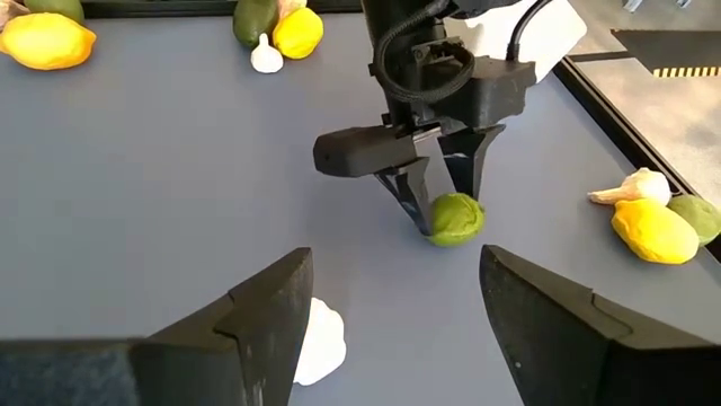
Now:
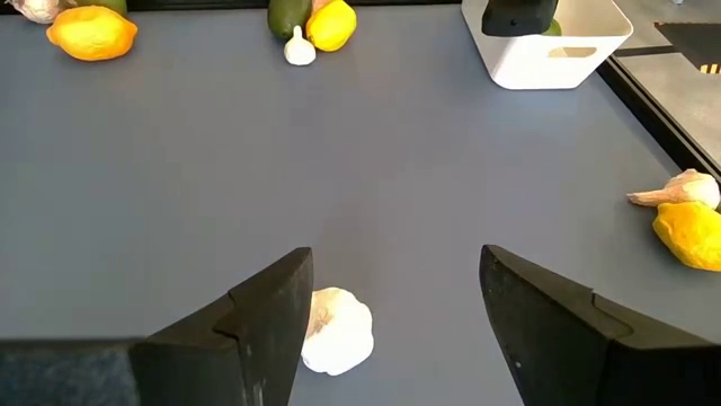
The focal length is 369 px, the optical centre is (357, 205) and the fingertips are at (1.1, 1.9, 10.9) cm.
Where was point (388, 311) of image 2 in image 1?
[361, 318]
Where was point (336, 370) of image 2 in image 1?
[309, 379]
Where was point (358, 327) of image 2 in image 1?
[330, 334]
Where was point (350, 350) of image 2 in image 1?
[324, 357]
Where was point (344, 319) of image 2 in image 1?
[317, 326]
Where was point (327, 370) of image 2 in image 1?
[300, 380]
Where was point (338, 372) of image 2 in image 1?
[311, 382]
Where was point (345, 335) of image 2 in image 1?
[319, 342]
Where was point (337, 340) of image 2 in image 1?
[310, 348]
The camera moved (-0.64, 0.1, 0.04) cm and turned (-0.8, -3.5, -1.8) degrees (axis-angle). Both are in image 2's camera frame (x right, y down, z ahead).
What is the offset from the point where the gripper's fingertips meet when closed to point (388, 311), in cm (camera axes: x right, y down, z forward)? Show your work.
In image 1: (361, 318)
Lens distortion: small
Without the rotation = (361, 318) rotated by (0.8, 3.5, 1.8) degrees = (380, 313)
Disparity in x = 380 − 388 = -8 px, too small to triangulate
Estimated depth ≈ 29.2 cm
Right of the camera = (x − centre x) × depth ÷ focal length = (388 − 357) × 29.2 ÷ 369 = 2.5 cm
Down from the camera = (y − centre y) × depth ÷ focal length = (311 − 205) × 29.2 ÷ 369 = 8.4 cm
Offset = (right, down, depth) − fingertips = (2.5, 8.4, 29.2) − (1.1, 1.9, 10.9) = (1.4, 6.5, 18.3) cm
Between the fingers? no
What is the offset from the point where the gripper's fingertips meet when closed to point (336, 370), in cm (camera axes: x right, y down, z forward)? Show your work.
In image 1: (309, 379)
Lens distortion: small
Without the rotation = (309, 379) rotated by (0.8, 3.5, 1.8) degrees = (327, 370)
Disparity in x = 327 − 336 = -9 px, too small to triangulate
Estimated depth ≈ 25.0 cm
Right of the camera = (x − centre x) × depth ÷ focal length = (336 − 357) × 25.0 ÷ 369 = -1.4 cm
Down from the camera = (y − centre y) × depth ÷ focal length = (370 − 205) × 25.0 ÷ 369 = 11.2 cm
Offset = (right, down, depth) − fingertips = (-1.4, 11.2, 25.0) − (1.1, 1.9, 10.9) = (-2.5, 9.3, 14.1) cm
Between the fingers? no
